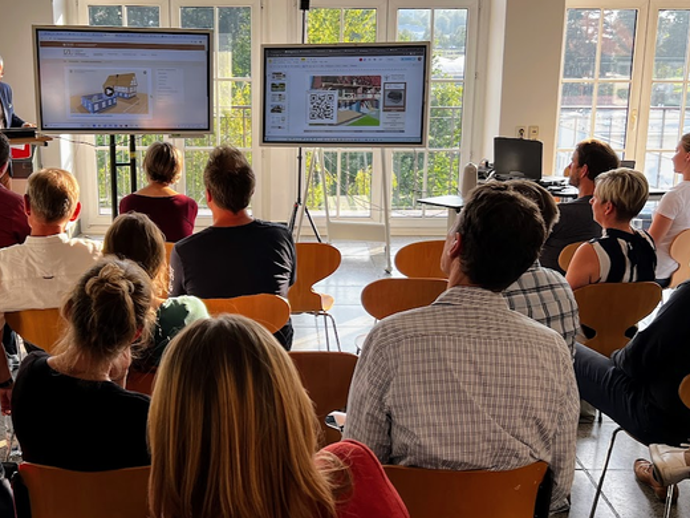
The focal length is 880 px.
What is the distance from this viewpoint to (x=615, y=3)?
808 centimetres

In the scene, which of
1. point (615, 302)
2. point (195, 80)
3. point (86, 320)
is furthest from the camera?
point (195, 80)

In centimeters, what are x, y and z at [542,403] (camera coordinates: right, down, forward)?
(45, 33, 203)

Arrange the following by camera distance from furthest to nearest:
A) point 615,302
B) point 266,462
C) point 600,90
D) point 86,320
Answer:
1. point 600,90
2. point 615,302
3. point 86,320
4. point 266,462

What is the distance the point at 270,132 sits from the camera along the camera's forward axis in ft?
22.1

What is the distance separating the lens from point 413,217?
8.52 metres

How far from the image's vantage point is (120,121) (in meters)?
6.36

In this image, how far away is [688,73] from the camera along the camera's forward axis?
8286 mm

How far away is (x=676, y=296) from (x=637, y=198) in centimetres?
95

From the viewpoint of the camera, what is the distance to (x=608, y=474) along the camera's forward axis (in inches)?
143

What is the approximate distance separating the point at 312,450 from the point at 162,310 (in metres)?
1.42

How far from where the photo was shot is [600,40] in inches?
322

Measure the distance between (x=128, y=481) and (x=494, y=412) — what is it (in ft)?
2.71

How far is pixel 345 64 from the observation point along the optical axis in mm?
6638

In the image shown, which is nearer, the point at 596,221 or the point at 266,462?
the point at 266,462

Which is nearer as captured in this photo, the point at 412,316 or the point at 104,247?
the point at 412,316

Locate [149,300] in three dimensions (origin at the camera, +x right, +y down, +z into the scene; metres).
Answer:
(-0.49, 0.10, 2.19)

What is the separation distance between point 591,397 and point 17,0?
592 cm

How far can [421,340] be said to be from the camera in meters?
1.98

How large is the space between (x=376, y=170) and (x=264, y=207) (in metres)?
1.09

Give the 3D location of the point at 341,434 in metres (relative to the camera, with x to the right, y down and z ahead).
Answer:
(-0.01, 0.45, 2.25)

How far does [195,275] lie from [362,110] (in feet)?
11.3

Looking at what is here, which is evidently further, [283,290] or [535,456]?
[283,290]
